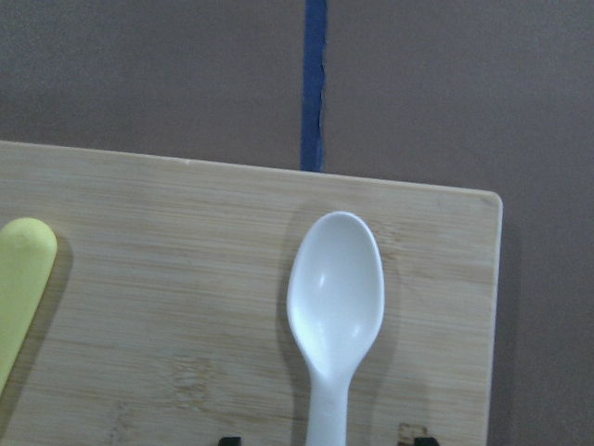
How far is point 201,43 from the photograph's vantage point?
0.616ft

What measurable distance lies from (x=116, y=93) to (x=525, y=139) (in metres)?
0.173

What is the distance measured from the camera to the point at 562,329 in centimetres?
16.7

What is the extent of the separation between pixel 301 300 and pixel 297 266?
12 millimetres

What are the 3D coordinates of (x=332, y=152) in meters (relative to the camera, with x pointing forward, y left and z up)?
(0.179, -0.015, 0.030)

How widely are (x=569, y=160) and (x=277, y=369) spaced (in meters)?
0.143

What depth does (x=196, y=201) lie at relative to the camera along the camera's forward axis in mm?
165

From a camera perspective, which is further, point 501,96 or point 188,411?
point 501,96

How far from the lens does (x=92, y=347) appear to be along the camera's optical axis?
0.160 meters

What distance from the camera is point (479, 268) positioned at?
0.512ft

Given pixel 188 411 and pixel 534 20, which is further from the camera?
pixel 534 20

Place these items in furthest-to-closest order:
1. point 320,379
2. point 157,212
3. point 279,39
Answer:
point 279,39, point 157,212, point 320,379

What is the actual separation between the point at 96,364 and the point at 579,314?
0.185m

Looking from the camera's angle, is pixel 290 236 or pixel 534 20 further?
pixel 534 20

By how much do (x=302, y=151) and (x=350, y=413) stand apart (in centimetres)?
10.2

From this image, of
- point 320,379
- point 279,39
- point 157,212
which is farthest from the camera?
point 279,39

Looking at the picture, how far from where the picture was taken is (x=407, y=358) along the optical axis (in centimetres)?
15.4

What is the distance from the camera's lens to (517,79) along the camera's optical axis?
180 millimetres

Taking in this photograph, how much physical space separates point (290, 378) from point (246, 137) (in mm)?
98

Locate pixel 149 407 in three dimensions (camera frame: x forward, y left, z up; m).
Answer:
(0.156, 0.053, -0.066)

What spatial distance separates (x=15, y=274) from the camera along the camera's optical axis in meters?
0.156

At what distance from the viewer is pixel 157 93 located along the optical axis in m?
0.186

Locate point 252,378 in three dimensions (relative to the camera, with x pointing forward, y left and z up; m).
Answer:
(0.156, 0.016, -0.055)
